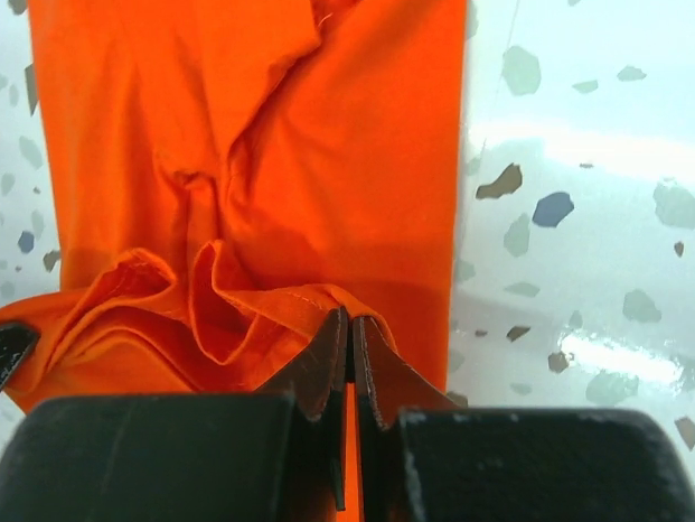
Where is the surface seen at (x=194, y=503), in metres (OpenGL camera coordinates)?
(-0.010, -0.016, -0.029)

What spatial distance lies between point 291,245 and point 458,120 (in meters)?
0.086

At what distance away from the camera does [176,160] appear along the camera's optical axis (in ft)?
0.653

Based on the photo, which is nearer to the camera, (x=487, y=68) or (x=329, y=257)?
(x=487, y=68)

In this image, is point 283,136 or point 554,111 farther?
point 283,136

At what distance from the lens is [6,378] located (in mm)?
191

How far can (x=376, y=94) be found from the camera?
0.175m

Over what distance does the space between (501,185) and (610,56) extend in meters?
0.057

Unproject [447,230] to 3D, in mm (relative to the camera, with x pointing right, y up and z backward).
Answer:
(41, 13, -180)

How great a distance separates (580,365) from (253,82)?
0.568 ft

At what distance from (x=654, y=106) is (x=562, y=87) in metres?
0.032

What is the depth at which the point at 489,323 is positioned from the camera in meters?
0.187

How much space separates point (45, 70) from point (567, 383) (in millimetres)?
295

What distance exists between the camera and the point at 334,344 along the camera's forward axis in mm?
108

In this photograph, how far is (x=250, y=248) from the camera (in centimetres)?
19.9

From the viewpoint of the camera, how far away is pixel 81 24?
0.704ft

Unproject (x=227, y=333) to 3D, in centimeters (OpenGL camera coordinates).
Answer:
(-5.3, -3.2, -19.5)

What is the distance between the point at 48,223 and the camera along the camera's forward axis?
260 millimetres

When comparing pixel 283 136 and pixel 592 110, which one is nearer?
pixel 592 110

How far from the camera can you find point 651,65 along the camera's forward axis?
151 millimetres

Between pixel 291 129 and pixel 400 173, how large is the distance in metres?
0.048
